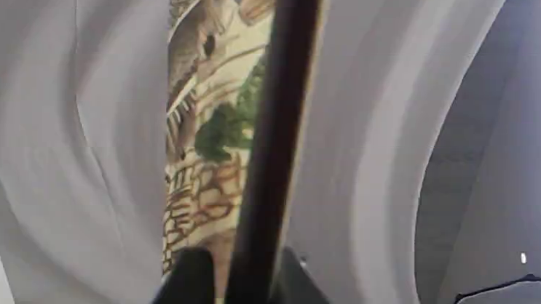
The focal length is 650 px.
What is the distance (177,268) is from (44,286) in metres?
1.536

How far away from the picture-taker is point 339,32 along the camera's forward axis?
137.2 centimetres

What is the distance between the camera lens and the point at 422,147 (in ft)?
5.350

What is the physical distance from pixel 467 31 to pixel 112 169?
826 millimetres

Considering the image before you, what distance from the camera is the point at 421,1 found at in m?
1.374

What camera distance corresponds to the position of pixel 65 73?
4.295 feet

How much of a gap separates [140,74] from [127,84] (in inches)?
1.43

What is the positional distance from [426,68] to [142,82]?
62.4 cm

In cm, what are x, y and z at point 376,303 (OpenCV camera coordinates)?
(33.3, 48.2, 213.3)

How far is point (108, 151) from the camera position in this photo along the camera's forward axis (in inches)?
55.37

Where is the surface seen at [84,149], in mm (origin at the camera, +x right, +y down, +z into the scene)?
(-401, -5, 1386)

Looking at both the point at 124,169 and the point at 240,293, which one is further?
the point at 124,169

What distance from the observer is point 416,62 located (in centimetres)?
146.0

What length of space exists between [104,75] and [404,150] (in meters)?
0.745

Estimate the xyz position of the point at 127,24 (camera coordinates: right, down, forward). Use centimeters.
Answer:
(-29.1, -26.0, 131.0)

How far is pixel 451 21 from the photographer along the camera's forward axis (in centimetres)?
141.7

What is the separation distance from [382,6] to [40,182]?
0.811 metres

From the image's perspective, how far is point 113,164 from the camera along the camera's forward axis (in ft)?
4.673

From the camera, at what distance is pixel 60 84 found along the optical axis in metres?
1.313
